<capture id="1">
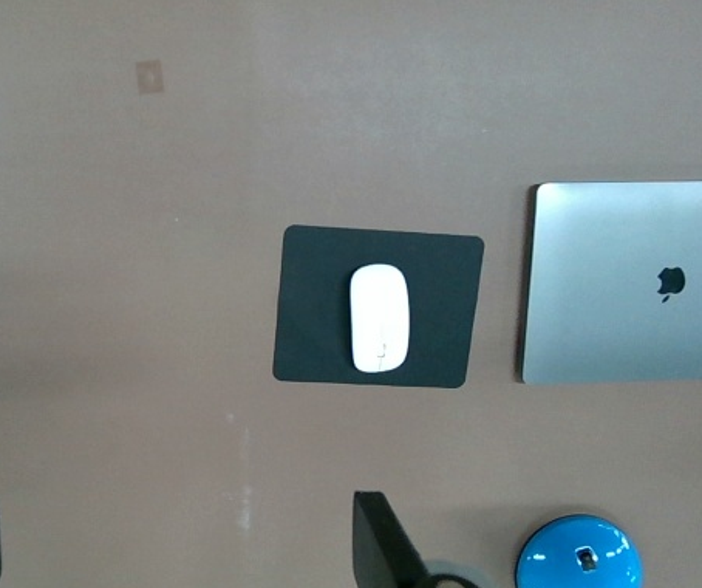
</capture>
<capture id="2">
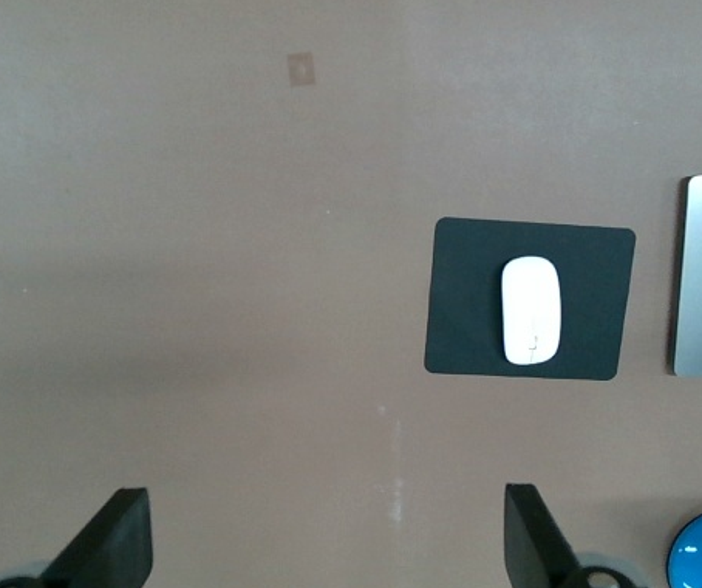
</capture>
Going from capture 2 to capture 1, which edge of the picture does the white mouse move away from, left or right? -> right
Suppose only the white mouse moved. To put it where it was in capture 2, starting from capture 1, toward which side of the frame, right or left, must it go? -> right
